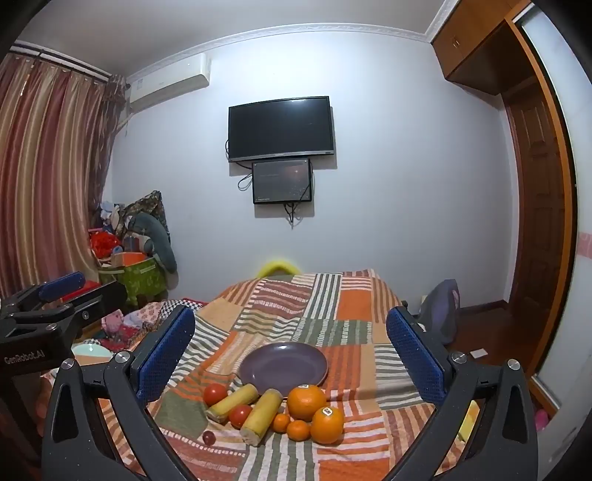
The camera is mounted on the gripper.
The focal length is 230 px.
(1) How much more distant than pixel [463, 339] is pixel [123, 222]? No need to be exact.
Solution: 0.3 metres
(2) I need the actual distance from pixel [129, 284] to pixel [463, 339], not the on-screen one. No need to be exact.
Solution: 2.4 metres
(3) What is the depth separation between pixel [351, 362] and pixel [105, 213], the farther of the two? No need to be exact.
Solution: 1.1 metres
